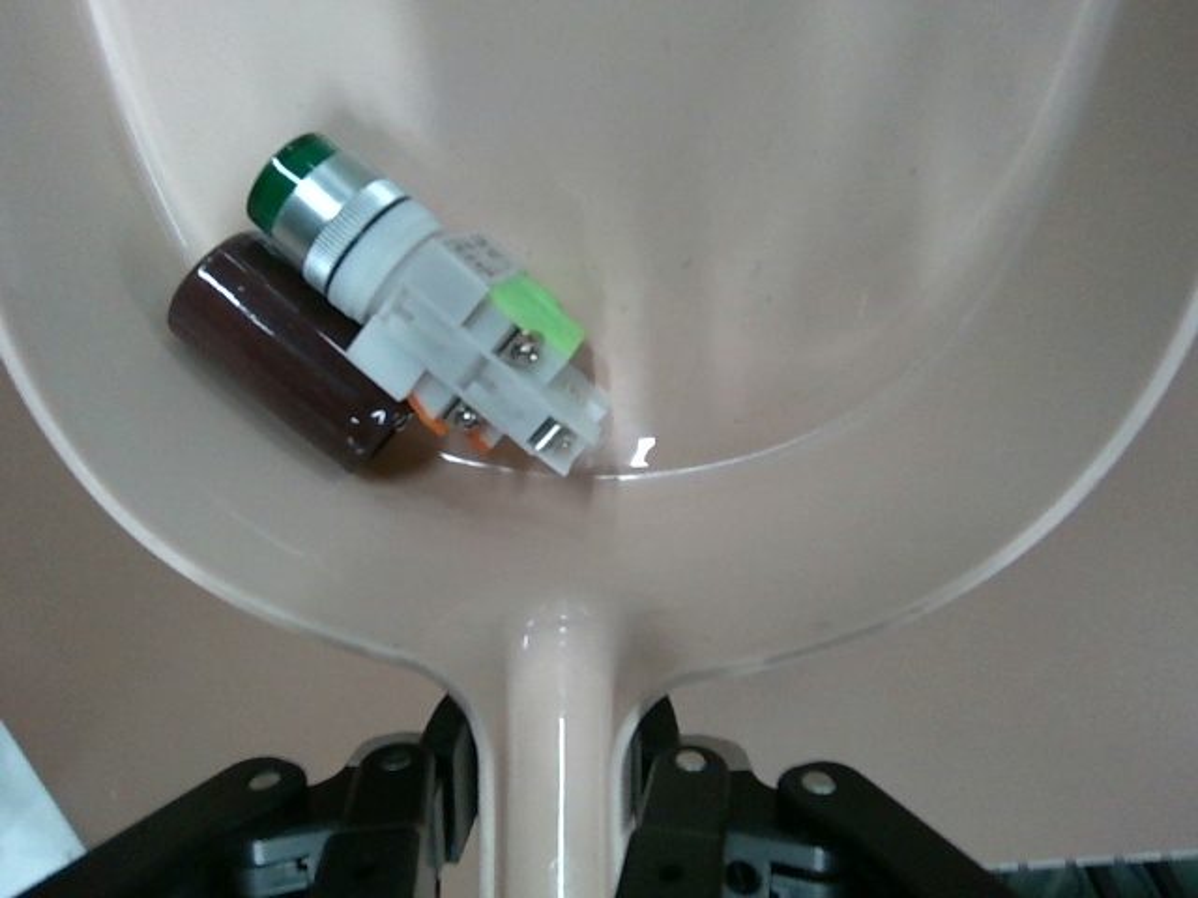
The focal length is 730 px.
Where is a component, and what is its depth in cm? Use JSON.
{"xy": [463, 337], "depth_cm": 14.6}
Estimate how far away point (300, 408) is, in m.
0.145
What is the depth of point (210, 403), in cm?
14.0
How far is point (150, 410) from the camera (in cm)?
13.0
